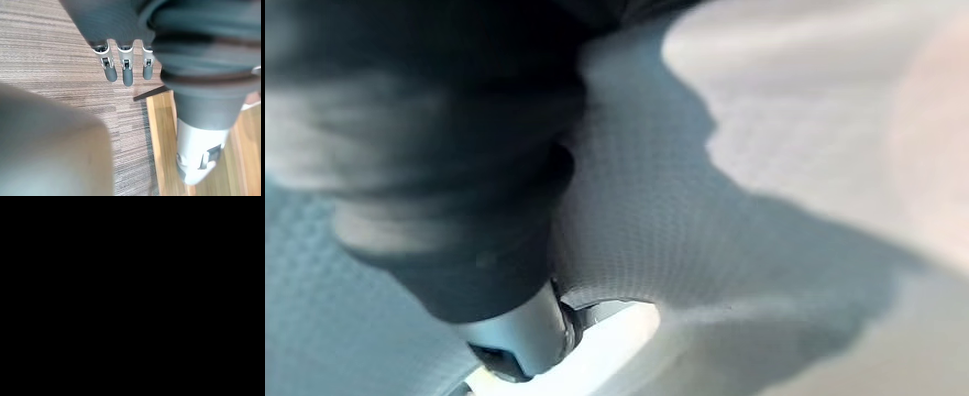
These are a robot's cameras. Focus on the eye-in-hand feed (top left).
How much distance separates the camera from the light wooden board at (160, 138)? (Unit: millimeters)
556
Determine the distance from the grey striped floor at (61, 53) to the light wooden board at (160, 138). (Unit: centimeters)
57.0
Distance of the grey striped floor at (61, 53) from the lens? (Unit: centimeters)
52.6
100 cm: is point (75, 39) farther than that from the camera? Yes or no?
no
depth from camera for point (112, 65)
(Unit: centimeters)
15.0
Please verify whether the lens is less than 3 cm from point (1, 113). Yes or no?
no
